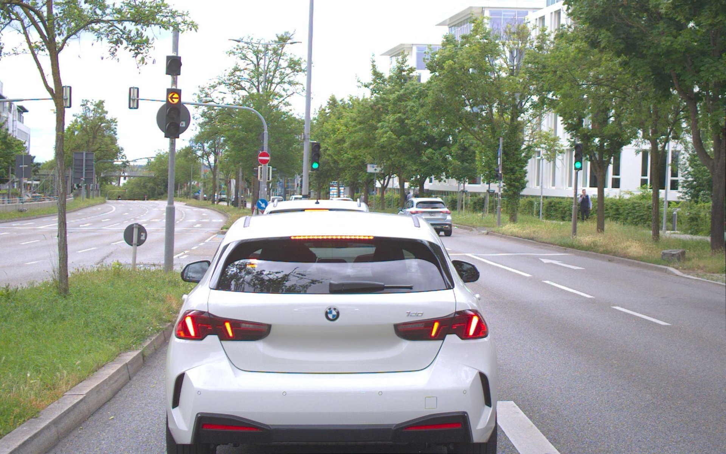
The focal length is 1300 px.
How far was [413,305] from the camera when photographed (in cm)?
650

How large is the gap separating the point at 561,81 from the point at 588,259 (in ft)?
22.6

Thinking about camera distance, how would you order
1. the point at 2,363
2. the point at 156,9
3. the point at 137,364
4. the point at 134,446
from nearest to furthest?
the point at 134,446
the point at 2,363
the point at 137,364
the point at 156,9

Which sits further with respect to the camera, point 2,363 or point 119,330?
point 119,330

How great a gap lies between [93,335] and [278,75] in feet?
214

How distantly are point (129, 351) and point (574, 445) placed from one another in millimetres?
4960

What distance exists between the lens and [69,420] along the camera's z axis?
832cm

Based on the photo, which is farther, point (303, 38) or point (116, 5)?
point (303, 38)

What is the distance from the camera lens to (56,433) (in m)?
7.91

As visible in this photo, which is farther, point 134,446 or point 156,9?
point 156,9

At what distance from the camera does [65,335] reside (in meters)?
12.4

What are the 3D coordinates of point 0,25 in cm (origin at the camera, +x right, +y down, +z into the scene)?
(-424, -230, 1524)

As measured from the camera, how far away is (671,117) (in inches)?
1536

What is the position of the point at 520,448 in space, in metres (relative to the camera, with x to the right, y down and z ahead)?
(1.00, 1.41, 8.14)

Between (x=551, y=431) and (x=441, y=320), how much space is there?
8.65 ft

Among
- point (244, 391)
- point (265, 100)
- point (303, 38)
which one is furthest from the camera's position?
point (303, 38)

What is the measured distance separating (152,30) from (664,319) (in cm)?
778

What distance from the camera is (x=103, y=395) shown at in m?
9.48

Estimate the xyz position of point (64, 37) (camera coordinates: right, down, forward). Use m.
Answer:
(-3.59, -2.22, 15.68)

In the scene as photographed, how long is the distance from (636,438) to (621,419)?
0.81 meters

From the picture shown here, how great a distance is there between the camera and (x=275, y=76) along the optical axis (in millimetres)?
73488

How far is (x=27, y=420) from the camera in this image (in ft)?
26.6

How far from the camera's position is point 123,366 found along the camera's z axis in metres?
11.0
